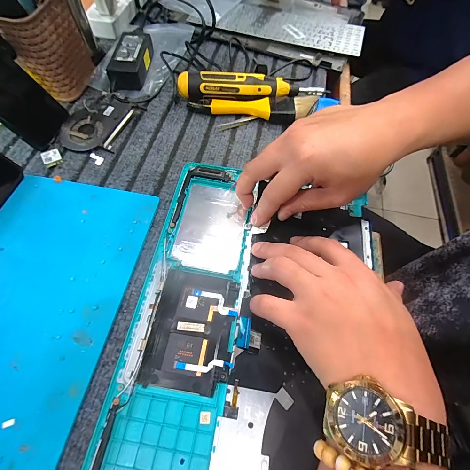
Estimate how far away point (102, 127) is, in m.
0.363
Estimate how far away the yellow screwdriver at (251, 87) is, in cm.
39.9
